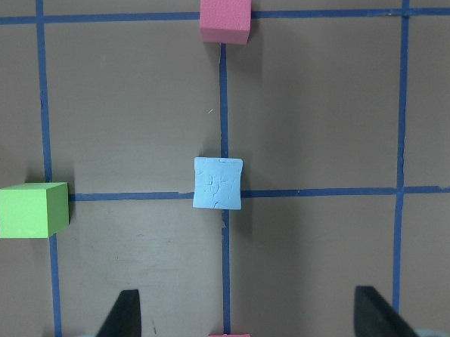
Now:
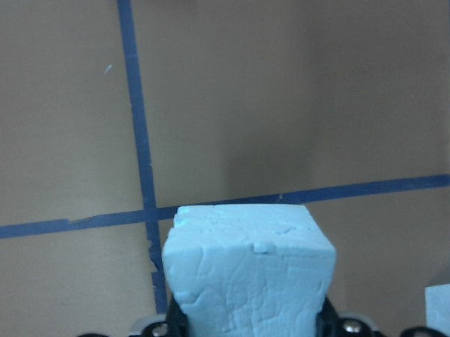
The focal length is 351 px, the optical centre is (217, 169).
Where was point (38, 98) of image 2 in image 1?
[171, 124]
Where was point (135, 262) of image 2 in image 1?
[213, 220]
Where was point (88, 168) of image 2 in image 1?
[194, 165]
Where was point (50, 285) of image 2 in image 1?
[163, 229]
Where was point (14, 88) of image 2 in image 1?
[158, 117]
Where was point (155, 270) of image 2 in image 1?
[224, 227]
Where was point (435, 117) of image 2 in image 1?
[388, 155]
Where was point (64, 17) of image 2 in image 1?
[191, 82]
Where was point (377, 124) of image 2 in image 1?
[355, 156]
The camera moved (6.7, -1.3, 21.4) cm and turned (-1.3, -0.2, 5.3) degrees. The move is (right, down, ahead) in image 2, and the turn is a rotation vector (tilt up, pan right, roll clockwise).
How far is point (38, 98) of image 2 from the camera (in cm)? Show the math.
Same point in image 1: (171, 124)
Lens distortion: small
Corrected for the turn = (171, 124) rotated by (1.3, 0.2, -5.3) degrees = (168, 120)
Parallax in x = 168 − 38 = 130 px
Pixels from centre = 168 − 217 = -49 px
Depth = (focal length × move right − pixels from centre × move ahead) ÷ parallax = (351 × 6.7 − (-49) × 21.4) ÷ 130 = (2351.7 − (-1048.6)) ÷ 130 = 3400.3 ÷ 130 = 26.2 cm
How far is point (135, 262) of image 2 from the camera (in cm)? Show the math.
Same point in image 1: (213, 220)
Lens distortion: small
Corrected for the turn = (213, 220) rotated by (1.3, 0.2, -5.3) degrees = (219, 212)
Parallax in x = 219 − 135 = 84 px
Pixels from centre = 219 − 217 = 2 px
Depth = (focal length × move right − pixels from centre × move ahead) ÷ parallax = (351 × 6.7 − 2 × 21.4) ÷ 84 = (2351.7 − 42.8) ÷ 84 = 2308.9 ÷ 84 = 27.5 cm
